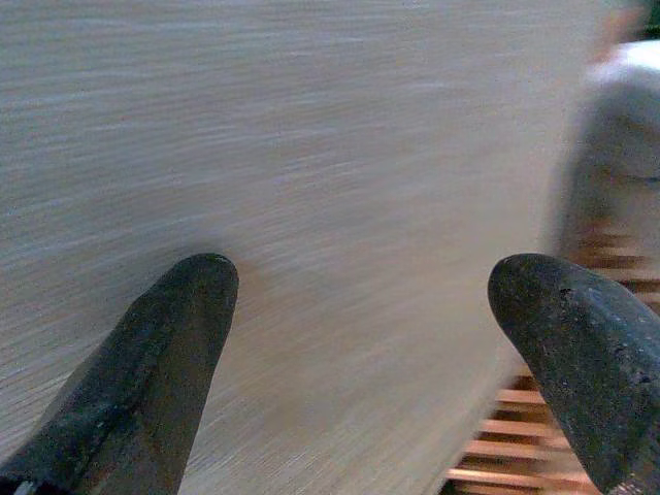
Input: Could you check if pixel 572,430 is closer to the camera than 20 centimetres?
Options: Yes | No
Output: Yes
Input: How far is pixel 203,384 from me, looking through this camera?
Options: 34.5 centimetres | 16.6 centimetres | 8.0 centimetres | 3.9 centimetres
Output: 8.0 centimetres
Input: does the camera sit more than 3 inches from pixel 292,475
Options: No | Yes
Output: Yes
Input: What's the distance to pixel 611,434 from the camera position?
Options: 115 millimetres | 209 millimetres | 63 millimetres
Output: 63 millimetres
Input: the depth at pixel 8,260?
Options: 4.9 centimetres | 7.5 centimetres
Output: 7.5 centimetres
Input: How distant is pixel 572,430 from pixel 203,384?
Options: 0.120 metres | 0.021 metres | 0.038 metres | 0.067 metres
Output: 0.067 metres
